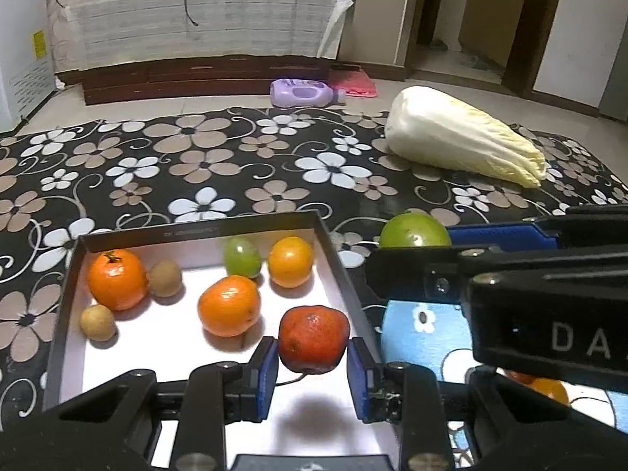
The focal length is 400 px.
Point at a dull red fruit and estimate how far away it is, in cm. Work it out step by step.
Position in the image: (314, 338)
Endpoints: (312, 373), (315, 305)
Size in the image = √((315 − 312)² + (373 − 305)²) = 68 px
True size ≈ 2.7 cm
Distance = focal length × true size ÷ size in the image = 400 × 2.7 ÷ 68 = 15.9 cm
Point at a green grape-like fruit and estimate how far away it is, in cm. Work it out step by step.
Position in the image: (240, 255)
Endpoints: (223, 253), (261, 261)
Size in the image = √((261 − 223)² + (261 − 253)²) = 39 px
True size ≈ 2.7 cm
Distance = focal length × true size ÷ size in the image = 400 × 2.7 ÷ 39 = 27.7 cm
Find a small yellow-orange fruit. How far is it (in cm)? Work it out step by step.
Position in the image: (291, 261)
Endpoints: (290, 236), (290, 289)
Size in the image = 289 − 236 = 53 px
True size ≈ 3.6 cm
Distance = focal length × true size ÷ size in the image = 400 × 3.6 ÷ 53 = 27.2 cm
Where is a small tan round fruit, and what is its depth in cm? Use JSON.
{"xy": [98, 322], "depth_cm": 22.0}
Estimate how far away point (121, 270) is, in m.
0.235
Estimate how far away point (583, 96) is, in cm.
237.7
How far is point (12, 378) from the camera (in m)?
0.198
